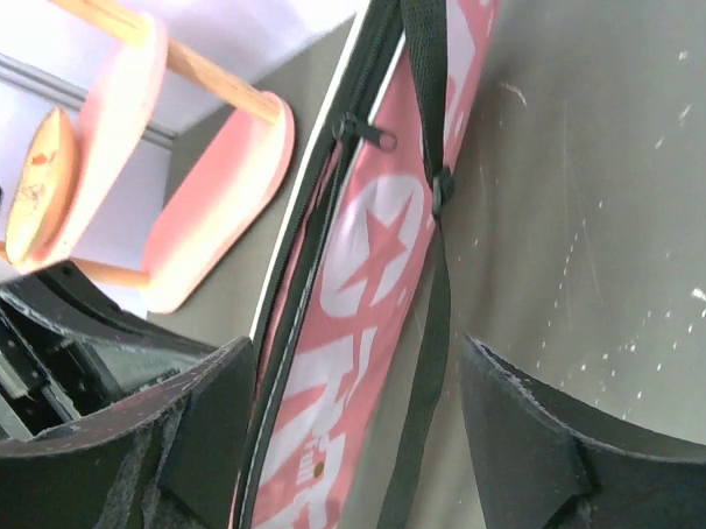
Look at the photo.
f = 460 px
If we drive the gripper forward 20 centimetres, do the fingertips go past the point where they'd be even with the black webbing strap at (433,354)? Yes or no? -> yes
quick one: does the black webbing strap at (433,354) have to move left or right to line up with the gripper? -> left
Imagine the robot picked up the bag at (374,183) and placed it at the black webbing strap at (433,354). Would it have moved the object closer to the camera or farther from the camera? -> farther
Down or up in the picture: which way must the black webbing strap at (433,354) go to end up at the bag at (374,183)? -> up
